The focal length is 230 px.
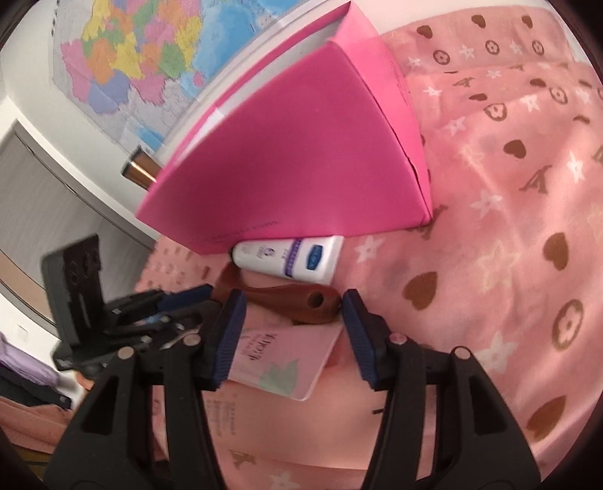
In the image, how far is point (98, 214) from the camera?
1.076 meters

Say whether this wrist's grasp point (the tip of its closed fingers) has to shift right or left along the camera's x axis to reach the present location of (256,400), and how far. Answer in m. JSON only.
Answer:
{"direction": "left", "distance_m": 0.020}

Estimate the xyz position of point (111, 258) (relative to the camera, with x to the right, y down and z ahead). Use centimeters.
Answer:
(-114.9, 13.8, 114.0)

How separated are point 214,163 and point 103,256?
152.1 centimetres

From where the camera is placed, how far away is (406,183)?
93 mm

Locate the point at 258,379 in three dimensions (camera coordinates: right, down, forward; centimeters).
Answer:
(-1.7, 7.3, 10.2)

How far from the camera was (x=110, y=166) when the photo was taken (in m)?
0.776

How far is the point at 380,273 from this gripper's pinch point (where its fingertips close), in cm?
5.1

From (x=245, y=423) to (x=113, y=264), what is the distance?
153.8 centimetres

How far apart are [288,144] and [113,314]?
225 millimetres

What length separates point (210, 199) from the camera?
151mm

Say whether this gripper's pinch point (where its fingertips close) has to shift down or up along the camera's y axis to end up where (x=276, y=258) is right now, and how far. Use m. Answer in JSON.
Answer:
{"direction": "up", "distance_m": 0.021}

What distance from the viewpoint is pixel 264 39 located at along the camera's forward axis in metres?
0.250

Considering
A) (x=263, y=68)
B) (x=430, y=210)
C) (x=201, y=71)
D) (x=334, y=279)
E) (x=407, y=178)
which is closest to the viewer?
(x=407, y=178)

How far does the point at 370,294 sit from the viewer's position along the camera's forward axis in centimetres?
11.7

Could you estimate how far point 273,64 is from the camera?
0.256 metres

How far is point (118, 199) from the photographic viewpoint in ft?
3.713

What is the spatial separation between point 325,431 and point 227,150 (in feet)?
0.457

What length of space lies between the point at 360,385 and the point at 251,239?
14.3 cm

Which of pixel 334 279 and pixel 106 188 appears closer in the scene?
pixel 334 279

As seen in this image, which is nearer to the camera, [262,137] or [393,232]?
[262,137]

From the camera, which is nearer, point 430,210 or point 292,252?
point 430,210

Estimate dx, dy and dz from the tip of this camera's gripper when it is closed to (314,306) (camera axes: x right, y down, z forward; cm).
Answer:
(1.1, 0.0, -1.2)

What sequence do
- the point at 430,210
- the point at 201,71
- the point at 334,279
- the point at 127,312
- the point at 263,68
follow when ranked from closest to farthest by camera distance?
the point at 430,210, the point at 334,279, the point at 127,312, the point at 263,68, the point at 201,71

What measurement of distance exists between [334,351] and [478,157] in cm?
14.3

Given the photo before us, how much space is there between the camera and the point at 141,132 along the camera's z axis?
52.2 cm

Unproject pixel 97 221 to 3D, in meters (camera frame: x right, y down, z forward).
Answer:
(-1.220, -0.098, 1.074)
